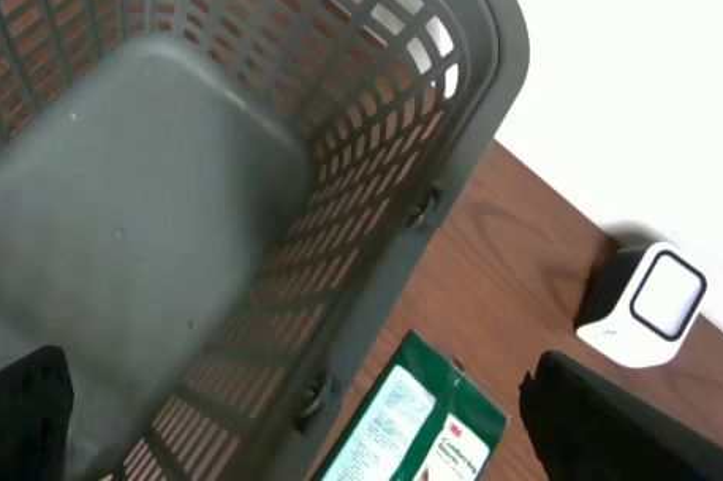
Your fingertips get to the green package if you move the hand 111 mm to the right, 341 mm down and 264 mm forward.
